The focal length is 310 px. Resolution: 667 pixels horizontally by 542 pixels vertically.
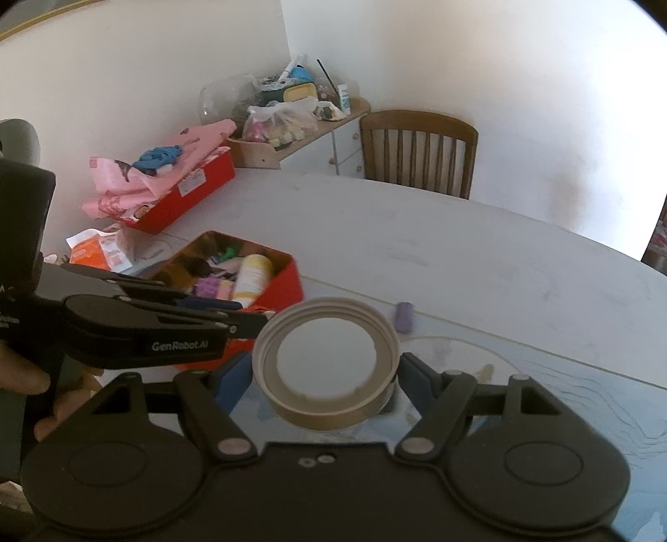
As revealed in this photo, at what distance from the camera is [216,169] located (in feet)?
2.263

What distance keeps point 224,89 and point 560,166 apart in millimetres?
1179

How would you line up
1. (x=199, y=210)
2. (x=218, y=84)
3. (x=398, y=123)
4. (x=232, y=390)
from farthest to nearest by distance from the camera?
(x=398, y=123), (x=218, y=84), (x=199, y=210), (x=232, y=390)

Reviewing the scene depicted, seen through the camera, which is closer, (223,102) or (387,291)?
(387,291)

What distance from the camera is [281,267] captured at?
0.399 m

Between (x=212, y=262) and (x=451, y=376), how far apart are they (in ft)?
1.375

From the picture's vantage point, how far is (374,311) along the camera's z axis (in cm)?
15.4

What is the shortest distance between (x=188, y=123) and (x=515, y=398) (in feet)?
3.211

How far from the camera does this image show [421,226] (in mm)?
490

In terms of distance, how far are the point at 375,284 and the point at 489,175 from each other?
0.933 m

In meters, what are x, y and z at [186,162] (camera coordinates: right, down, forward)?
(-0.291, -0.253, 0.556)

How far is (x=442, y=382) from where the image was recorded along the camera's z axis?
0.099 m

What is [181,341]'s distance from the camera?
5.05 inches

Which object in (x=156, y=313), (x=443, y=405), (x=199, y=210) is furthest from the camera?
(x=199, y=210)

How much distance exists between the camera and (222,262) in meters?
0.443

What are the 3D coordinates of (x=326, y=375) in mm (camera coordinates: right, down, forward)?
(-1, 40, 135)

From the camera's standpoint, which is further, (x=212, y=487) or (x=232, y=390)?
(x=232, y=390)

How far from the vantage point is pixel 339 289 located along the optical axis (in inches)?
16.24

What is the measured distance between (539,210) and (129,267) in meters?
1.334

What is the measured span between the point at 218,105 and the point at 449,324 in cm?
87.8

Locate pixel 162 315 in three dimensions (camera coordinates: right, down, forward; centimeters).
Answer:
(-7.9, 1.5, 13.4)

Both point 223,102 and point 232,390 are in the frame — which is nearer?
point 232,390

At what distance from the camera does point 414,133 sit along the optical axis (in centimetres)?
103.0
